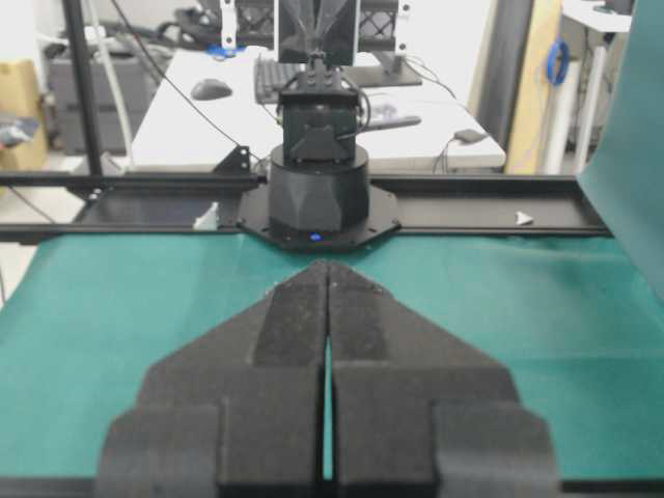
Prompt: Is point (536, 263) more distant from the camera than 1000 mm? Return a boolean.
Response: false

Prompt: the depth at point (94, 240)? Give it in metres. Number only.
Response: 0.782

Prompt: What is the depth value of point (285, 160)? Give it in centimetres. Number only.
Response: 77.2

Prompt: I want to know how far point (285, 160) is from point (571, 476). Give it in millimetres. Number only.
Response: 451

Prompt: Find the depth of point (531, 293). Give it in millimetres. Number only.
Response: 706

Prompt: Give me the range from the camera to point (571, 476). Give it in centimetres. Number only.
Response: 49.2

